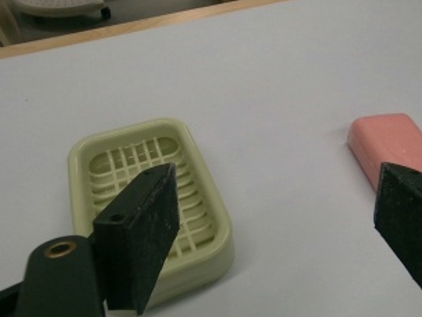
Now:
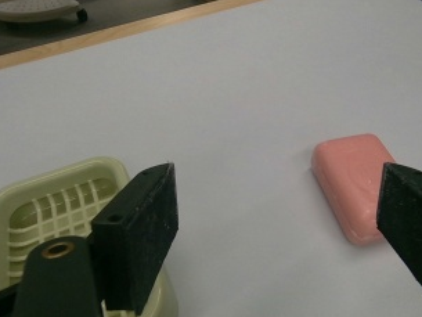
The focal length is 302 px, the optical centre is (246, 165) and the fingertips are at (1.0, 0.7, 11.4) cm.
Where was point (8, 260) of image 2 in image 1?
[92, 197]
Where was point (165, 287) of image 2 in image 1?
[229, 224]
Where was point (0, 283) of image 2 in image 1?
[89, 213]
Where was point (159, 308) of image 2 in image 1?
[225, 242]
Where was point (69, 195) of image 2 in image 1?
[137, 150]
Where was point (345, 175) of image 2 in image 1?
[382, 145]
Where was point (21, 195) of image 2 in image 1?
[97, 146]
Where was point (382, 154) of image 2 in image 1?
[415, 131]
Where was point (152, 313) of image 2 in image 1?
[220, 245]
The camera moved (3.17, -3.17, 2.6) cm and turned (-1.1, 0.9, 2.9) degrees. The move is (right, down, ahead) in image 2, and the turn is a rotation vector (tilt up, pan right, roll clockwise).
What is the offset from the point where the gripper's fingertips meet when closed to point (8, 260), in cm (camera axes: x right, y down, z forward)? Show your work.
Match in image 1: (92, 197)
Lens distortion: small
Without the rotation = (92, 197) rotated by (1.1, -0.9, -2.9) degrees = (88, 199)
Shift in x = 88 - 8 = 80 px
Pixels from centre = 88 - 246 = -158 px
Depth = (focal length × move right - pixels from centre × move ahead) / shift = (302 × 3.17 - (-158) × 2.6) / 80 = (957.34 - (-410.8)) / 80 = 1368.14 / 80 = 17.1 cm
Right of the camera ≈ -13.6 cm
Down from the camera ≈ 5.5 cm
From the fingertips = (right, down, depth) - fingertips = (-13.6, 5.5, 17.1) - (1.0, 0.7, 11.4) = (-14.6, 4.8, 5.7) cm
Is that point where the fingertips would close? no
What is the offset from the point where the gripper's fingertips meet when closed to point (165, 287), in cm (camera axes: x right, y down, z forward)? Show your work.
Match in image 1: (229, 224)
Lens distortion: small
Without the rotation = (229, 224) rotated by (1.1, -0.9, -2.9) degrees = (227, 219)
Shift in y = 219 - 287 = -68 px
Pixels from centre = 219 - 165 = 54 px
Depth = (focal length × move down - pixels from centre × move ahead) / shift = (302 × (-3.17) - 54 × 2.6) / (-68) = (-957.34 - 140.4) / (-68) = -1097.74 / (-68) = 16.1 cm
Right of the camera = (x - centre x) × depth / focal length = (165 - 246) × 16.1 / 302 = -4.3 cm
Down from the camera = (y - centre y) × depth / focal length = (287 - 165) × 16.1 / 302 = 6.5 cm
From the fingertips = (right, down, depth) - fingertips = (-4.3, 6.5, 16.1) - (1.0, 0.7, 11.4) = (-5.3, 5.8, 4.7) cm
Is that point where the fingertips would close? no
